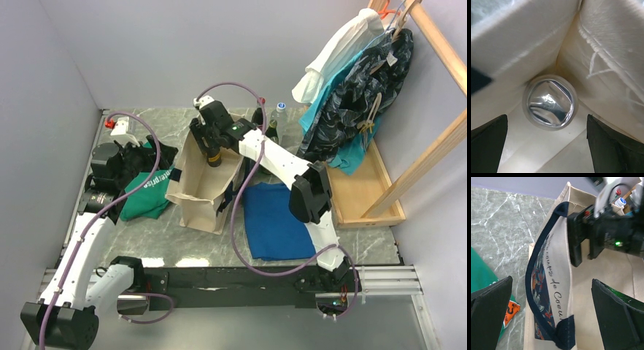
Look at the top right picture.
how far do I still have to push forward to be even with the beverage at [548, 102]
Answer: 0.6 inches
